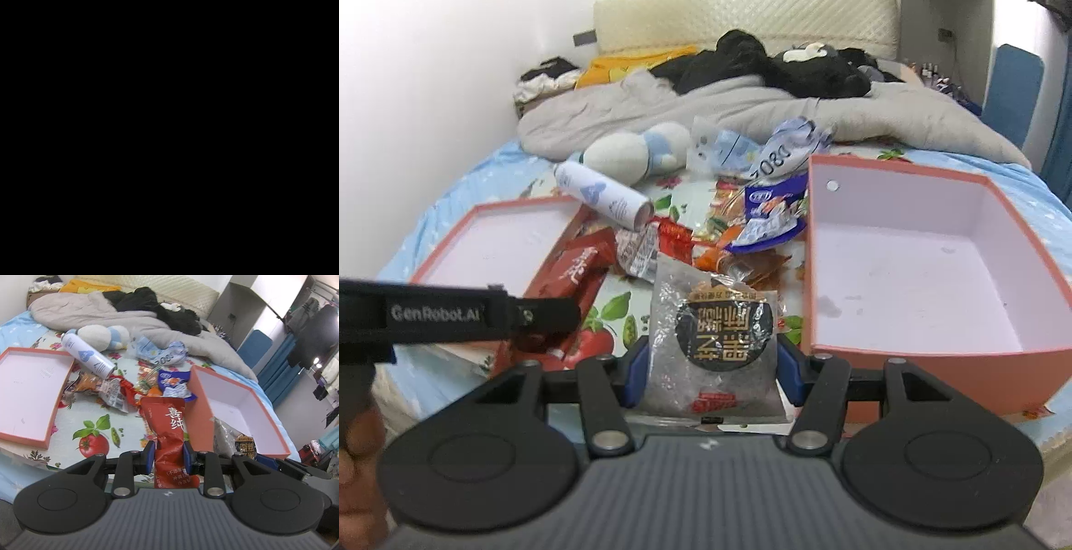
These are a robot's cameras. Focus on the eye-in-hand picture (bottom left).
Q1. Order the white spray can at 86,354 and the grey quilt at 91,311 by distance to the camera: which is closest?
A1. the white spray can

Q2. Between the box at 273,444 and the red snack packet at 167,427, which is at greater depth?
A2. the box

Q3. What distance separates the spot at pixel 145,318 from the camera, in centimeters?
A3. 75.7 centimeters

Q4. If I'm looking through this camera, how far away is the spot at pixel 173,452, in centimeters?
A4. 13.9 centimeters

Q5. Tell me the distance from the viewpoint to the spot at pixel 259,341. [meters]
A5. 1.611 meters

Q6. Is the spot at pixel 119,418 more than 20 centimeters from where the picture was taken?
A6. yes

